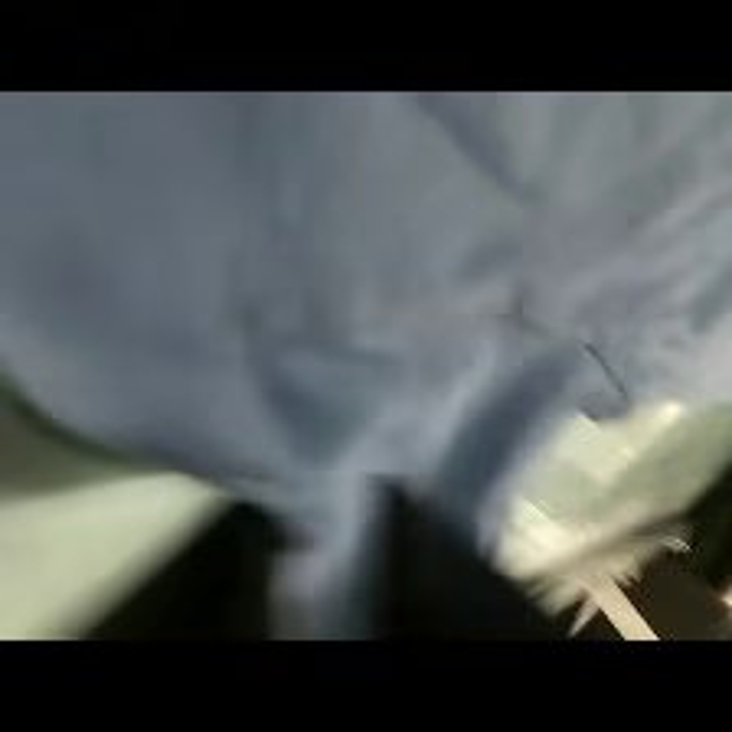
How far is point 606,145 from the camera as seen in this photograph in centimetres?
17.1

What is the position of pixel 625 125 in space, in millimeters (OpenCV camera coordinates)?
(62, -55, 170)

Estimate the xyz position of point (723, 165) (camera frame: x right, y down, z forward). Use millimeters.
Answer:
(104, -58, 213)

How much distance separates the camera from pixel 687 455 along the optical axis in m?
0.426

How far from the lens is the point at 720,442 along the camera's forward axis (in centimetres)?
45.0

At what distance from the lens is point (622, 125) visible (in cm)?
16.9

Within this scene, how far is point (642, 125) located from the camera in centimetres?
17.4

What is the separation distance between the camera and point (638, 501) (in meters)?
0.433

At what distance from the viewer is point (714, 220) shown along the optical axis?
23.6 cm

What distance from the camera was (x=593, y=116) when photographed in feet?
0.527

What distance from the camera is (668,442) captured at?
0.384m

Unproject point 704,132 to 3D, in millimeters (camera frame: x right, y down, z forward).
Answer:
(89, -61, 193)
